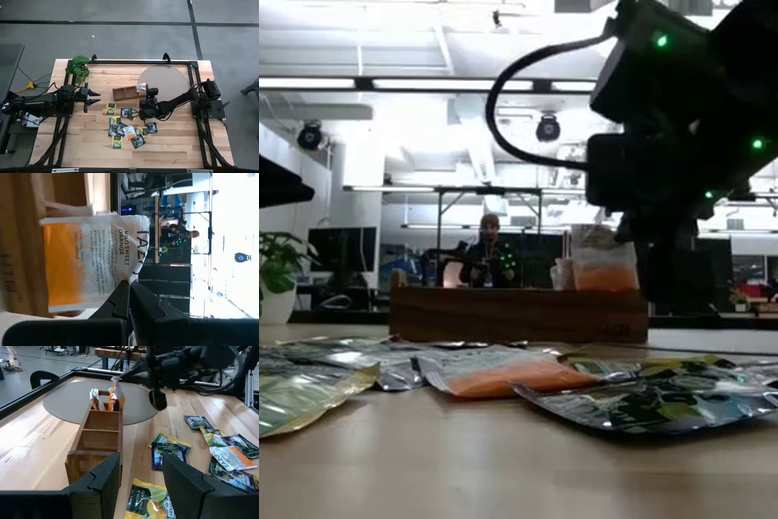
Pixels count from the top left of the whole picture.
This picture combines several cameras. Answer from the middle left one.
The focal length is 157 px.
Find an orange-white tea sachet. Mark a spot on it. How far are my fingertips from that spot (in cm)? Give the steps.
Where the fingertips would meet: at (131, 286), depth ≈ 10.9 cm
Orange-white tea sachet: at (85, 264), depth ≈ 11.0 cm
Ahead = object depth - fingertip depth = 11.0 - 10.9 = 0.1 cm
Right of the fingertips ≈ -3.2 cm
Down from the fingertips ≈ -1.5 cm
Straight-line distance = √(ahead² + right² + down²) = √(0.1² + (-3.2)² + (-1.5)²) = 3.5 cm
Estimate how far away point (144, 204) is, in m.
2.88
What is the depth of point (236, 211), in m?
3.01
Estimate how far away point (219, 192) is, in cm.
301.3
